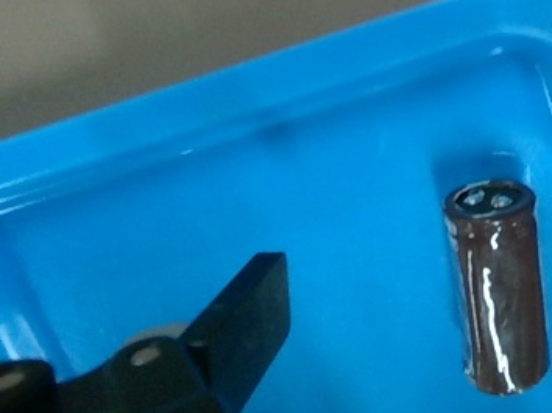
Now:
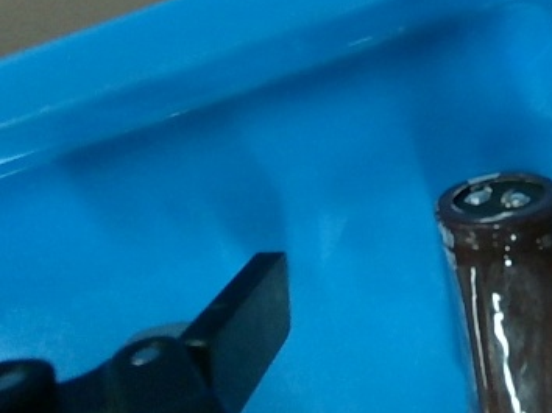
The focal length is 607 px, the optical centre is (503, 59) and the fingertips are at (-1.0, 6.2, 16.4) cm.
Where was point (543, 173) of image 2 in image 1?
[522, 182]
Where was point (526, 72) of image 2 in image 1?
[510, 108]
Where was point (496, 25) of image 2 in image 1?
[487, 74]
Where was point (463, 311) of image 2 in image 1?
[462, 281]
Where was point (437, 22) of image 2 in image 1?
[439, 73]
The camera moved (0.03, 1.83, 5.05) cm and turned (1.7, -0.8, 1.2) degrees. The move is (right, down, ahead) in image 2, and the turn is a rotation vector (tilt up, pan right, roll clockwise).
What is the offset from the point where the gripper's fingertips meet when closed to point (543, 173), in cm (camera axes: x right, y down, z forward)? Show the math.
In image 1: (522, 182)
Lens distortion: small
With the camera's turn undone = (522, 182) rotated by (-1.7, 0.8, -1.2) degrees = (533, 200)
Parallax in y = 200 - 173 = 27 px
Pixels from centre = 200 - 59 = 141 px
Depth = (focal length * move down - pixels from centre * move ahead) / parallax = (607 * 1.83 - 141 * 5.05) / 27 = (1110.81 - 712.05) / 27 = 398.76 / 27 = 14.8 cm
Right of the camera = (x - centre x) * depth / focal length = (543 - 503) * 14.8 / 607 = 1.0 cm
Down from the camera = (y - centre y) * depth / focal length = (173 - 59) * 14.8 / 607 = 2.8 cm
From the fingertips = (right, down, depth) - fingertips = (1.0, 2.8, 14.8) - (-1.0, 6.2, 16.4) = (2.0, -3.4, -1.6) cm
Is that point where the fingertips would close? no
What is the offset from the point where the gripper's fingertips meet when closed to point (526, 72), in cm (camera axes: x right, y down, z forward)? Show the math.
In image 1: (510, 108)
Lens distortion: small
With the camera's turn undone = (510, 108) rotated by (-1.7, 0.8, -1.2) degrees = (520, 126)
Parallax in y = 126 - 72 = 54 px
Pixels from centre = 126 - 59 = 67 px
Depth = (focal length * move down - pixels from centre * move ahead) / parallax = (607 * 1.83 - 67 * 5.05) / 54 = (1110.81 - 338.35) / 54 = 772.46 / 54 = 14.3 cm
Right of the camera = (x - centre x) * depth / focal length = (526 - 503) * 14.3 / 607 = 0.5 cm
Down from the camera = (y - centre y) * depth / focal length = (72 - 59) * 14.3 / 607 = 0.3 cm
From the fingertips = (right, down, depth) - fingertips = (0.5, 0.3, 14.3) - (-1.0, 6.2, 16.4) = (1.5, -5.9, -2.1) cm
Is that point where the fingertips would close? no
